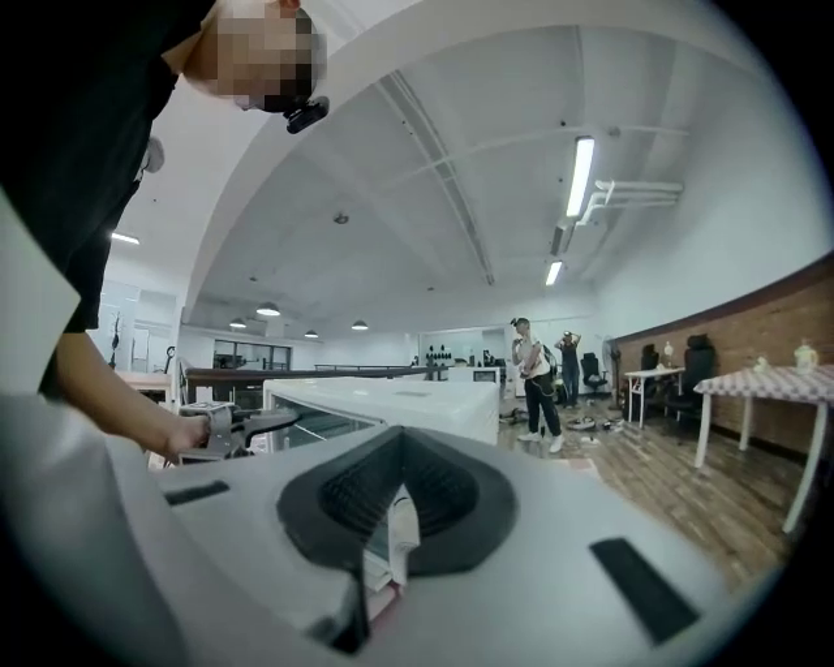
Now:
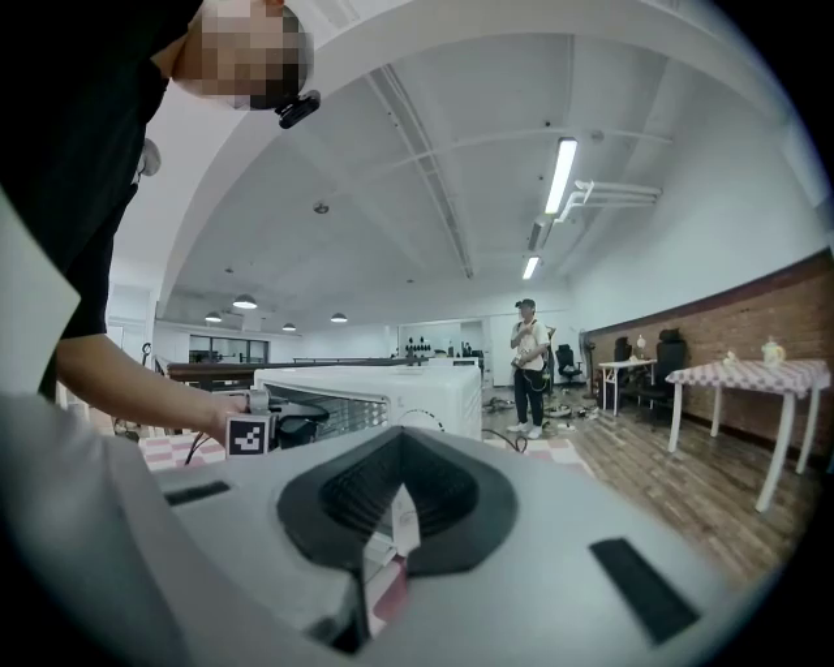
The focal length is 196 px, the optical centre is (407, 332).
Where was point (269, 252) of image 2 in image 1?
[291, 261]
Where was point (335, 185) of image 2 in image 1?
[354, 195]
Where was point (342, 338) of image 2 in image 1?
[362, 345]
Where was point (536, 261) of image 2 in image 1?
[559, 266]
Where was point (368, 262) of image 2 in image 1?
[388, 270]
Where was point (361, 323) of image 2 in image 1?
[382, 331]
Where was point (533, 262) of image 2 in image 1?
[556, 267]
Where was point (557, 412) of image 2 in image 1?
[580, 424]
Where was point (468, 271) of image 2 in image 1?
[489, 278]
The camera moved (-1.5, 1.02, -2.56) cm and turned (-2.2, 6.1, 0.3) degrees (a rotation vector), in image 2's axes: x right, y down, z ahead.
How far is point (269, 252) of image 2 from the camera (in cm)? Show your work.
Same point in image 1: (291, 261)
Lens distortion: too large to triangulate
Estimated depth ≈ 400.1 cm
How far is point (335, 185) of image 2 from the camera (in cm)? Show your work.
Same point in image 1: (354, 195)
Lens distortion: too large to triangulate
Estimated depth ≈ 248.2 cm
